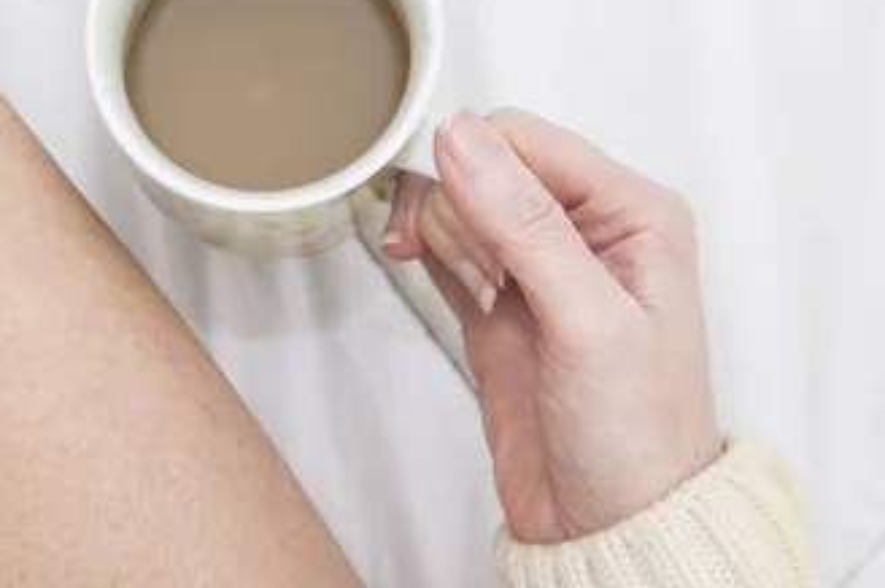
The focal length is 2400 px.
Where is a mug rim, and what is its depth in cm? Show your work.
Position in the image: (303, 192)
Opposite edges: (93, 98), (441, 14)
Span in the image = sqrt((441 - 93)^2 + (98 - 14)^2) = 358 px
Physical span ≈ 8.3 cm
Depth = focal length * physical span / span in the image = 2400 * 8.3 / 358 = 55.6 cm
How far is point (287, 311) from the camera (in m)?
0.669
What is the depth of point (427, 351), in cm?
66.7
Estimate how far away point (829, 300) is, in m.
0.664
